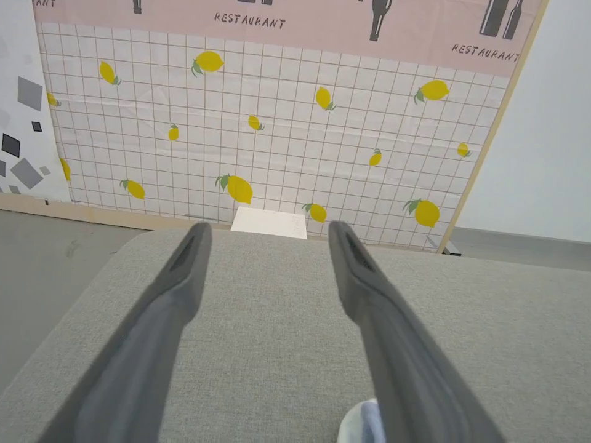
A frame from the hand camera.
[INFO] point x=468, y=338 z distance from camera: 12.7 in
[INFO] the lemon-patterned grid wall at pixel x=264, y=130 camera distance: 31.5 in
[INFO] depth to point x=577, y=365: 12.5 in
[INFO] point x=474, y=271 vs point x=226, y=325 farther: point x=474, y=271
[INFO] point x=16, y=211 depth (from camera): 35.5 in
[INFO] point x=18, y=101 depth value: 28.3 in
